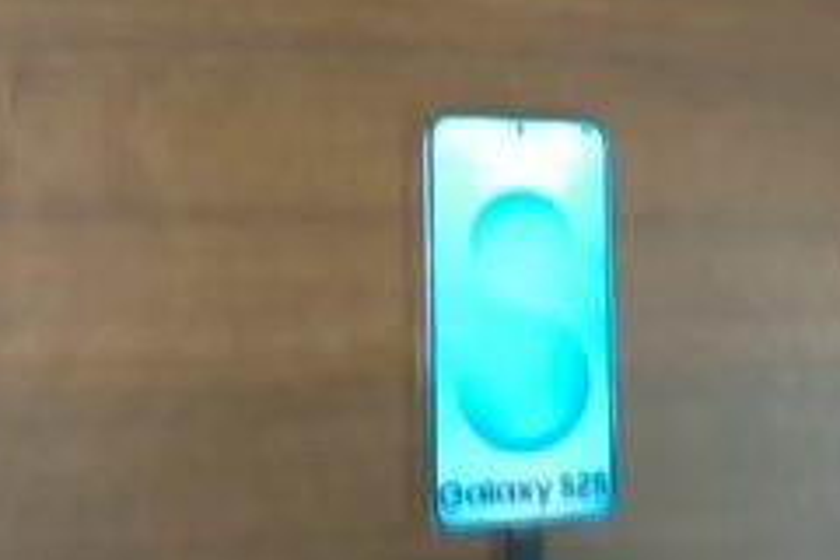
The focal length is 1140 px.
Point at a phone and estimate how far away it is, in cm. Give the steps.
Position in the image: (519, 295)
Endpoints: (519, 117), (519, 523)
Size in pixels = 523 - 117 = 406 px
Actual size: about 14.6 cm
Depth = focal length * actual size / size in pixels = 1140 * 14.6 / 406 = 41.0 cm
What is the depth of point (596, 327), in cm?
42.0
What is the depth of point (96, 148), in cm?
36.9
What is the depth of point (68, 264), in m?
0.363
